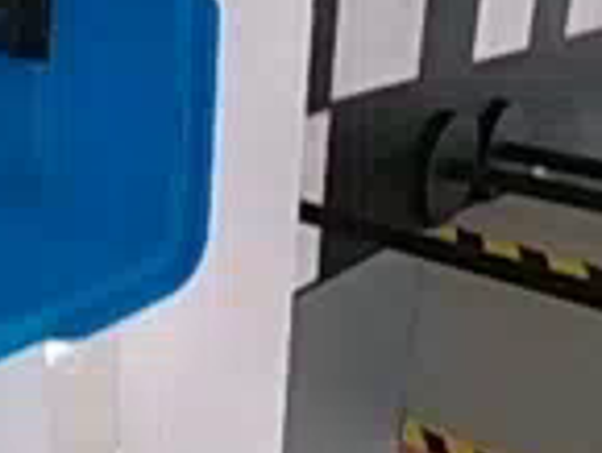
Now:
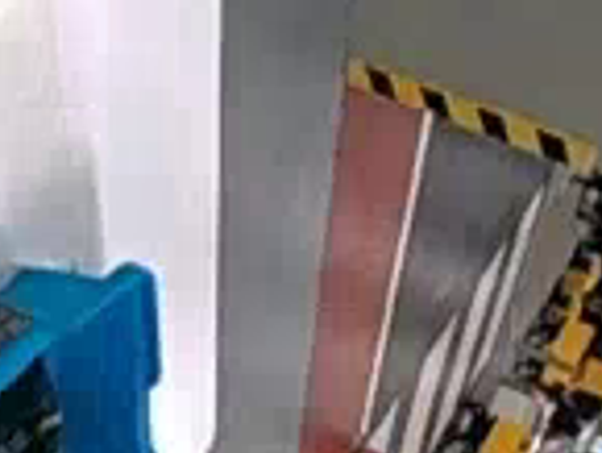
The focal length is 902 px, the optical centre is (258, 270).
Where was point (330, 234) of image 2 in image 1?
out of view
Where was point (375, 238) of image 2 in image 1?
out of view
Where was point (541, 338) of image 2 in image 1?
out of view
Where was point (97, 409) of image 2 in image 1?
out of view
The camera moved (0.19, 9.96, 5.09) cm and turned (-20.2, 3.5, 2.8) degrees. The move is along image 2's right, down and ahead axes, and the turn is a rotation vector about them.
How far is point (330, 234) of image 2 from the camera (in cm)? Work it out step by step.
In image 1: out of view, so can't triangulate
Depth by eye ≈ 335.8 cm
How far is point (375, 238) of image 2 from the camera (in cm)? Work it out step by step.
In image 1: out of view, so can't triangulate
Depth by eye ≈ 385.0 cm
